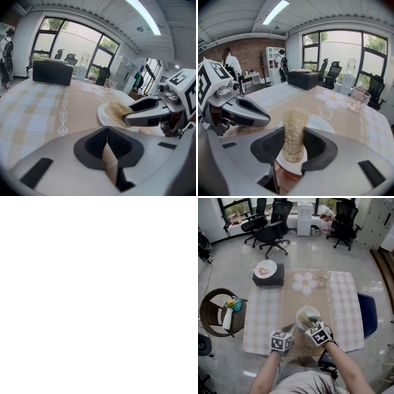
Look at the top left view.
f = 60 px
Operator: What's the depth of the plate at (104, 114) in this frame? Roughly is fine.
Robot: 7 inches
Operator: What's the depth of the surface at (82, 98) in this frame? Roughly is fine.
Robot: 9 inches
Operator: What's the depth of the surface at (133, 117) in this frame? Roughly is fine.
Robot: 4 inches
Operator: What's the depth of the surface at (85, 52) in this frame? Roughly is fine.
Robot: 64 inches
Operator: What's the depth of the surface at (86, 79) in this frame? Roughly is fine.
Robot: 91 inches
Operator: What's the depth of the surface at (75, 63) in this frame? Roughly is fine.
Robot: 54 inches
